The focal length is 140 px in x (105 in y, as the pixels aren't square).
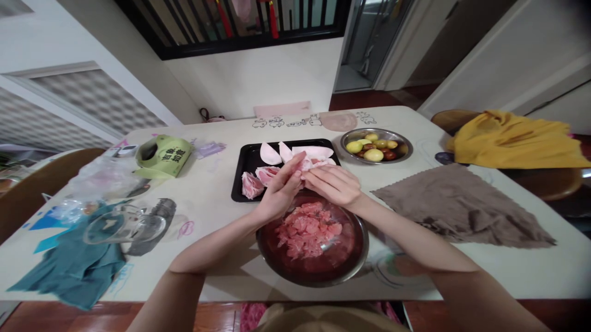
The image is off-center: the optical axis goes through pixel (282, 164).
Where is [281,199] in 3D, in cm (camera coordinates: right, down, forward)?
(-0.2, 7.3, 23.0)

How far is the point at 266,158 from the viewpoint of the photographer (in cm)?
51.1

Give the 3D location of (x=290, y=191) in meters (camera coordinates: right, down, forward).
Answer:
(0.013, 0.061, 0.247)

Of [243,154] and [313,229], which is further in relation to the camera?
[243,154]

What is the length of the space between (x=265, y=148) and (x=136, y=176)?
462 mm

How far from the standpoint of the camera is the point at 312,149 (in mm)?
487

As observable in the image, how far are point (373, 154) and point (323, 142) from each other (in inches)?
6.34

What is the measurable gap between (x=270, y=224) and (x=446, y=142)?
679mm

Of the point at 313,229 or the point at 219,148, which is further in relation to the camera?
the point at 219,148

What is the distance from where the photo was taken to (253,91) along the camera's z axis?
101.1 cm

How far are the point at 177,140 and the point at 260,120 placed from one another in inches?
14.54

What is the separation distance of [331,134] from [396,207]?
15.23 inches

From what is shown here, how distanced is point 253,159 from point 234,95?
2.870ft

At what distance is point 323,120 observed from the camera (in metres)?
0.658

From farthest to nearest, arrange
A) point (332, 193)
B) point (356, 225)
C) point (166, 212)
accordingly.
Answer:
1. point (166, 212)
2. point (356, 225)
3. point (332, 193)

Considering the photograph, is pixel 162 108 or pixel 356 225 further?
pixel 162 108

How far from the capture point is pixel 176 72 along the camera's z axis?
0.865 m

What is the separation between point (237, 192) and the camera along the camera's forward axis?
41.9cm

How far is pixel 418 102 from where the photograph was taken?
1994 mm

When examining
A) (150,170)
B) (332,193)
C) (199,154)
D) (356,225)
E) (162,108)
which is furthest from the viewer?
(162,108)

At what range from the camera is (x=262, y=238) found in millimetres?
297

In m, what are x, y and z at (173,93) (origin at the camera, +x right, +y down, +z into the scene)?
(-0.768, -0.669, 1.016)

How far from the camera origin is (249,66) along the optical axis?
0.865 m
